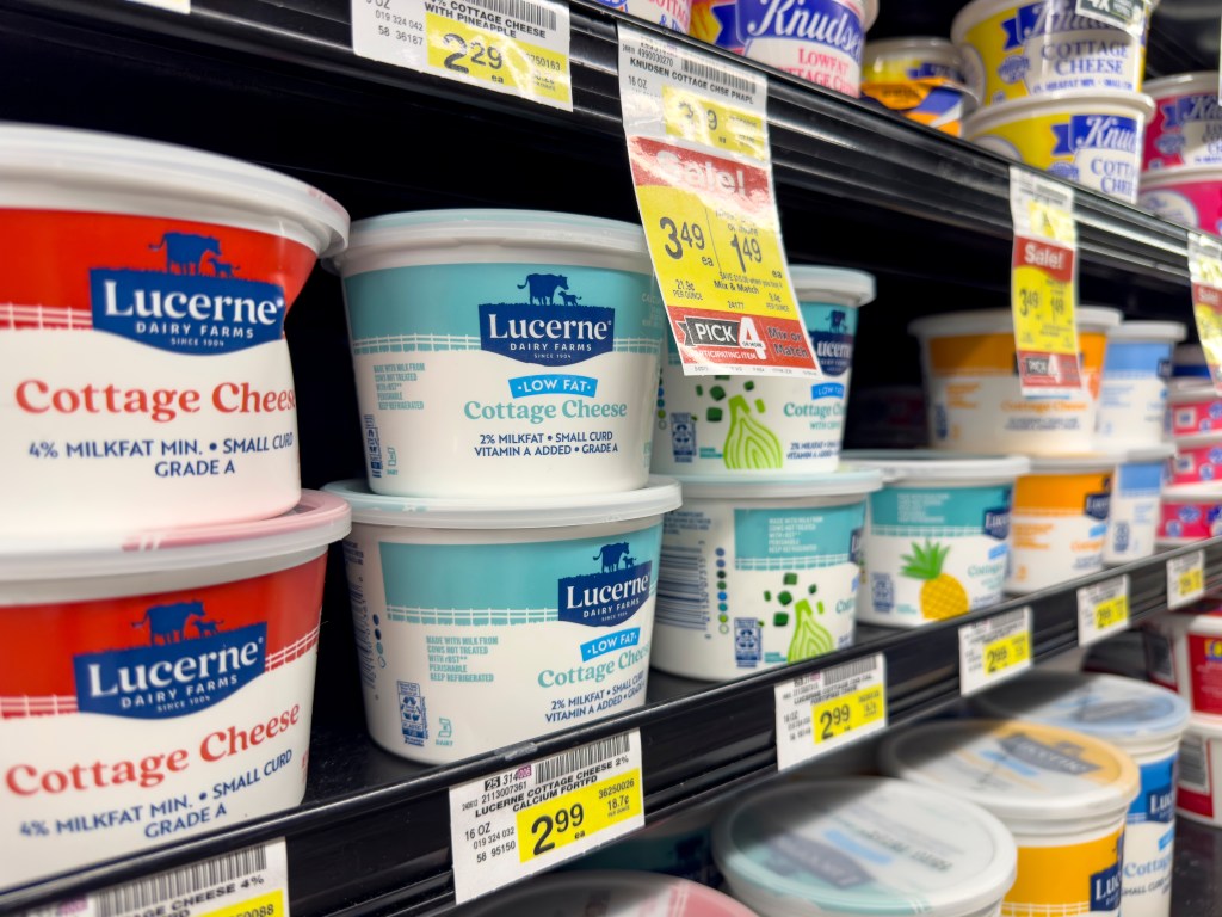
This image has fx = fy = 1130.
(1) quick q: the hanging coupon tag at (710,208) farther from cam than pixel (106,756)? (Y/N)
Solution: Y
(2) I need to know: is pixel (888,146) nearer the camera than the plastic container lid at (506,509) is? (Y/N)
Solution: N
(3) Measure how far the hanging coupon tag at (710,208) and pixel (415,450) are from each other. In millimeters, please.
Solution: Taking depth into account, the hanging coupon tag at (710,208) and pixel (415,450) are 140 millimeters apart.
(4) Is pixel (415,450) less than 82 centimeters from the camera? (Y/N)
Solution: Y
